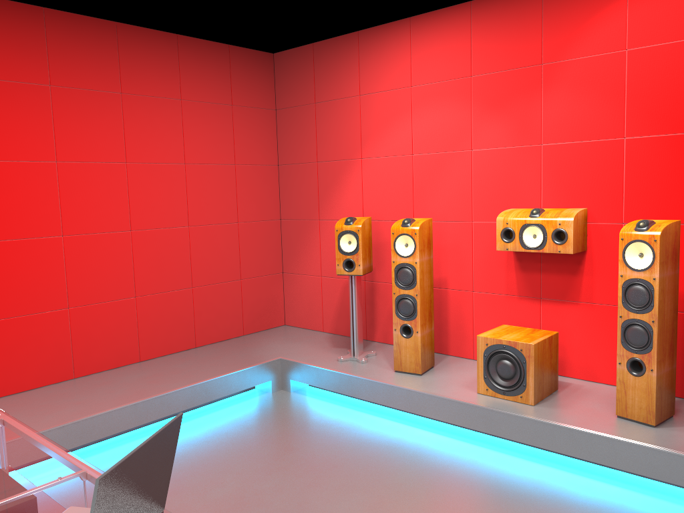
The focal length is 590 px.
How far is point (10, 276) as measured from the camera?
380 centimetres

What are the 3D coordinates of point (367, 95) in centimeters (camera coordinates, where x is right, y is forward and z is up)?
(20, 469, 128)

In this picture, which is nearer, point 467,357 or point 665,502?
point 665,502

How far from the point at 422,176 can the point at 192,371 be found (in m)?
2.20

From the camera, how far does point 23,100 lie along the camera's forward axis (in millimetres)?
3805

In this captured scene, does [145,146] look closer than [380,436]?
No

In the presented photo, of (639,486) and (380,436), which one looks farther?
(380,436)

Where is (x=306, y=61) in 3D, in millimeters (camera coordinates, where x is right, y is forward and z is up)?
(-307, 5085, 1677)

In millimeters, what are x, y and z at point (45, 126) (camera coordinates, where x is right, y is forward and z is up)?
(-1960, 3910, 858)

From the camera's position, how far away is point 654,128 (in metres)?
3.35

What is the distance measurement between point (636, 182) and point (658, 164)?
0.15 m

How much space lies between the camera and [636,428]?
3006 millimetres

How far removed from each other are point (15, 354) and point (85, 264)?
0.73 metres

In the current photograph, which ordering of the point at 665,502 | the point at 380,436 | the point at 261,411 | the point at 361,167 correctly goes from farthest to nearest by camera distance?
the point at 361,167
the point at 261,411
the point at 380,436
the point at 665,502

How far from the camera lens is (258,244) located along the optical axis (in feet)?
17.5

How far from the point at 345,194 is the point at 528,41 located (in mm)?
1853

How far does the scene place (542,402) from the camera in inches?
134

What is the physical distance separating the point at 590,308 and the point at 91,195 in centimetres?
343

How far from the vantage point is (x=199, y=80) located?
478 centimetres

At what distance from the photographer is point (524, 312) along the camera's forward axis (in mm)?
3990

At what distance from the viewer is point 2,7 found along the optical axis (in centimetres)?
369

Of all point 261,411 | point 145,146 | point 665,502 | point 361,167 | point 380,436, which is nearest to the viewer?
point 665,502

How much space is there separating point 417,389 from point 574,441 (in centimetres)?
99
